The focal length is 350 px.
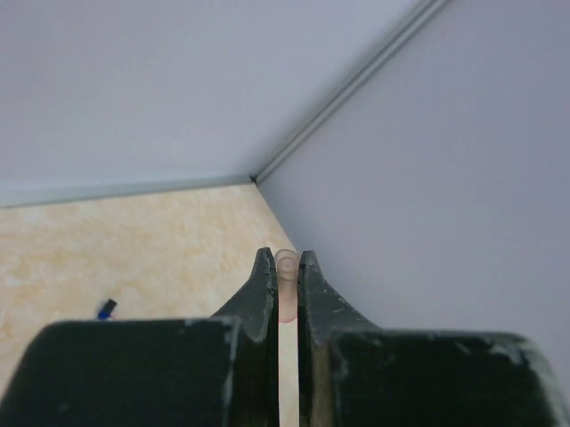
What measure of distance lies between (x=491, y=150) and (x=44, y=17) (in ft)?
2.287

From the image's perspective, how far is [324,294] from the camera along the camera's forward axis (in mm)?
96

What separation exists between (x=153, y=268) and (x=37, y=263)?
0.157 metres

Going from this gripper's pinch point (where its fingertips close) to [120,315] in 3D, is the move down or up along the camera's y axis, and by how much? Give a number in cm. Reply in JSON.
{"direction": "down", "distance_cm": 12.2}

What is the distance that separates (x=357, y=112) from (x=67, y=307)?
655 mm

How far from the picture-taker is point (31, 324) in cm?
40.5

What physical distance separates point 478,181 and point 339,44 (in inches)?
14.71

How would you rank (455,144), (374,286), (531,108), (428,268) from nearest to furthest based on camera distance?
(531,108), (455,144), (428,268), (374,286)

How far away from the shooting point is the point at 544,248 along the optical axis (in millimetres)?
629

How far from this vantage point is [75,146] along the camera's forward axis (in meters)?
0.479

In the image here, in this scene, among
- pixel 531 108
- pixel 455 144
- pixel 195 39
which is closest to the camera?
pixel 195 39

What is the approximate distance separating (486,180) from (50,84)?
70.7cm

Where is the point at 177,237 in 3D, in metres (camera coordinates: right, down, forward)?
(-0.202, 0.042, 0.627)

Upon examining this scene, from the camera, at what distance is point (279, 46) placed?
54.4cm

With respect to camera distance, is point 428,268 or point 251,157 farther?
point 251,157

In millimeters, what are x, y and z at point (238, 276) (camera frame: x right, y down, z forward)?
(-99, 120, 673)

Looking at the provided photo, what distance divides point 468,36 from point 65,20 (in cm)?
65.5

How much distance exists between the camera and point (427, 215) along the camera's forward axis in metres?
0.731

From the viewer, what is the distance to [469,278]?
2.308 ft

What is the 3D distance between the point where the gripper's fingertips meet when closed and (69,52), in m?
0.365

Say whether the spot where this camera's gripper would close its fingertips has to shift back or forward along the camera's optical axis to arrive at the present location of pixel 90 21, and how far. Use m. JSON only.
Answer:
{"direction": "forward", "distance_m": 0.196}

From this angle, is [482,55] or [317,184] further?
[317,184]

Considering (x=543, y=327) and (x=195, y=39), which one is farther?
(x=543, y=327)

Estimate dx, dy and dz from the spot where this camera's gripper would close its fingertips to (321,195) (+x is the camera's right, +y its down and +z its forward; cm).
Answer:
(7.7, -6.5, 71.1)

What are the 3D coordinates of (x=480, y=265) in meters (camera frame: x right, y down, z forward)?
(0.381, 0.103, 0.690)

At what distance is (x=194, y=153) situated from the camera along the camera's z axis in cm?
67.8

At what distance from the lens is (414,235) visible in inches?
29.58
